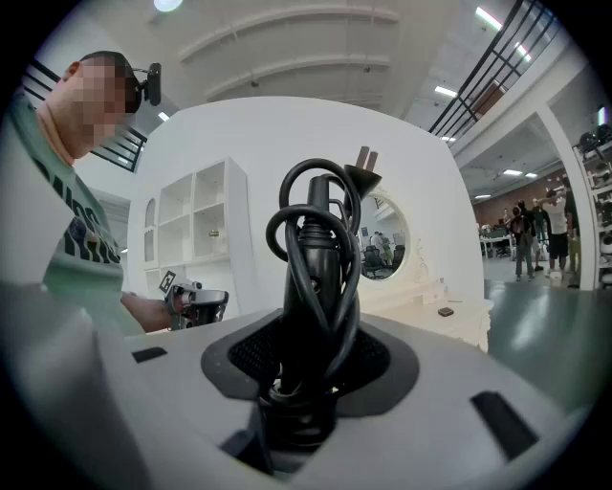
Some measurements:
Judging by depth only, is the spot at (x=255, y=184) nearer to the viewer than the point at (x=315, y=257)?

No

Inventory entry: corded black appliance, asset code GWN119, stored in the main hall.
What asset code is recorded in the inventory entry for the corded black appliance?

The recorded asset code is GWN119.

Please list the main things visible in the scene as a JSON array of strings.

["black device with a coiled power cord", "person in a green shirt", "white shelving unit", "round mirror", "white table", "group of people in the background", "ceiling lights", "black railings"]

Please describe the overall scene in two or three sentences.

The photograph is a wide, fisheye view of a bright indoor space, with a black device wrapped in its own power cord at the centre. A person in a green shirt with a device strapped to the head stands at the left, near white shelving, and a round mirror hangs above a white table at the right. Several people are gathered in the background at the far right.

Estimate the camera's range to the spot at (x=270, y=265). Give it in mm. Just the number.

952

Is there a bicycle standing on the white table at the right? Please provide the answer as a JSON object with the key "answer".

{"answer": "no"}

